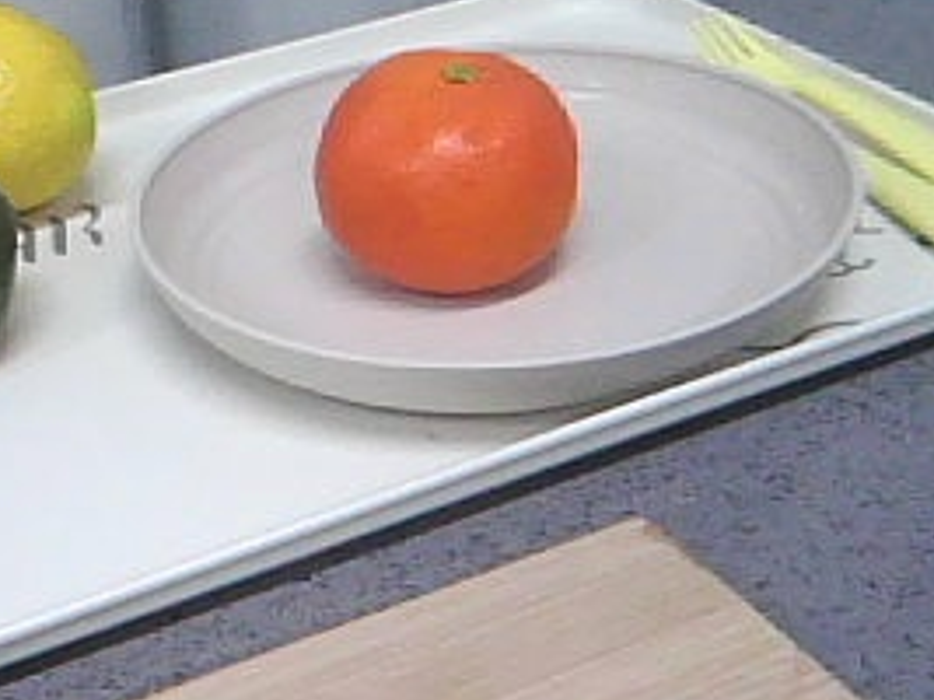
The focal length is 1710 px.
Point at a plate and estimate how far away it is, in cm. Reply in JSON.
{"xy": [718, 215], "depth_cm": 50.7}
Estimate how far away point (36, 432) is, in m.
0.44
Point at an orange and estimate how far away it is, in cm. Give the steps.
Pixel: (446, 148)
Edges: (316, 171), (575, 171)
Span in the image = 575 - 316 = 259 px
Physical span ~ 6.8 cm
Distance from the camera = focal length * physical span / span in the image = 1710 * 6.8 / 259 = 44.9 cm
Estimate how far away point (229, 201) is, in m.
0.53
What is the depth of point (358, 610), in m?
0.38
